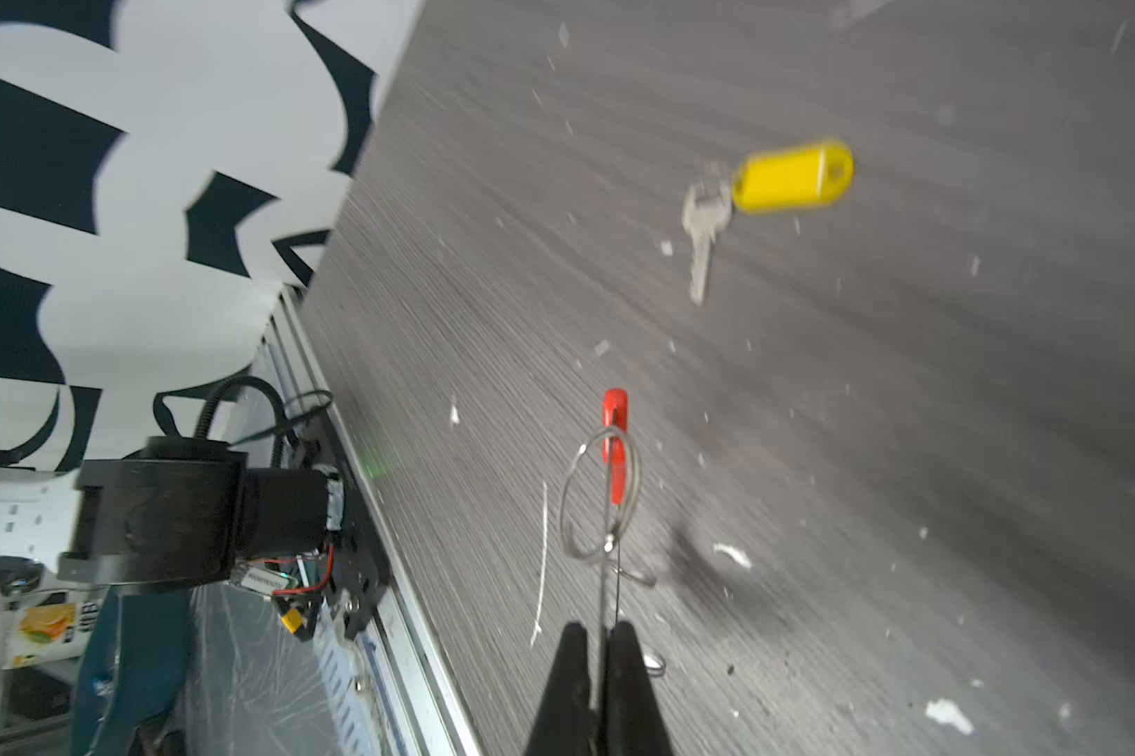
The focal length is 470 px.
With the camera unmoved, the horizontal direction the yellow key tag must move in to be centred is left.
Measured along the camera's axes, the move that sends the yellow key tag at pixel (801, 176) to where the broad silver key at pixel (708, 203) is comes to 3.1 cm left, 0.0 cm down and 2.9 cm forward.
